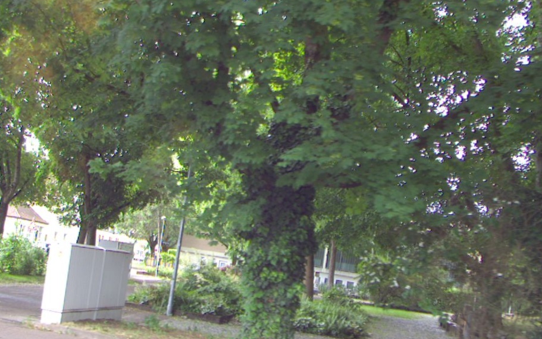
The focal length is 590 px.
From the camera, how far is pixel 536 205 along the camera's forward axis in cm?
1014

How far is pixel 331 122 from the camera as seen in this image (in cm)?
689

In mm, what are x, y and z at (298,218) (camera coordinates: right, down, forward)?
(438, 790, 9721)

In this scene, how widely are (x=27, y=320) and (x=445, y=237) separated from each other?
6924mm

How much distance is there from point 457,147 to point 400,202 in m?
2.67

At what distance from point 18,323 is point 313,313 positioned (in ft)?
31.8

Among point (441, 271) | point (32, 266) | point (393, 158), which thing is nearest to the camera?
point (393, 158)

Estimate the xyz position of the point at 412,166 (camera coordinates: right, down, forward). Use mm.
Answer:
(1934, -13, 8345)

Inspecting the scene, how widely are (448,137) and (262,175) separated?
9.15 ft

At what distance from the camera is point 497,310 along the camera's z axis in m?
8.58

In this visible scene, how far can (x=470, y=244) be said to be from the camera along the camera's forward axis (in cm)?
905

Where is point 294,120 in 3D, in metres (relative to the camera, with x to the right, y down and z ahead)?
(0.26, -0.52, 6.86)

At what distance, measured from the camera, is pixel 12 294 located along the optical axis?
48.6 ft

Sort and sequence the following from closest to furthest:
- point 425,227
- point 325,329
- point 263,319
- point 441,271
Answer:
point 425,227
point 441,271
point 263,319
point 325,329

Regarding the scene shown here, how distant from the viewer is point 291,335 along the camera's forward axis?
9.49 meters

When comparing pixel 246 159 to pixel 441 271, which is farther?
pixel 441 271

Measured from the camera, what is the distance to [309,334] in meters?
15.3

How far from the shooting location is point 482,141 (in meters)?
8.80

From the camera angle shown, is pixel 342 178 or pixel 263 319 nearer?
pixel 342 178

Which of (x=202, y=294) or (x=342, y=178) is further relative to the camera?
(x=202, y=294)

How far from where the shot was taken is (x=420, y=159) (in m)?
8.06

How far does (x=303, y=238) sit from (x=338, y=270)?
2404 inches

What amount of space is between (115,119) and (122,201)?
16392 millimetres
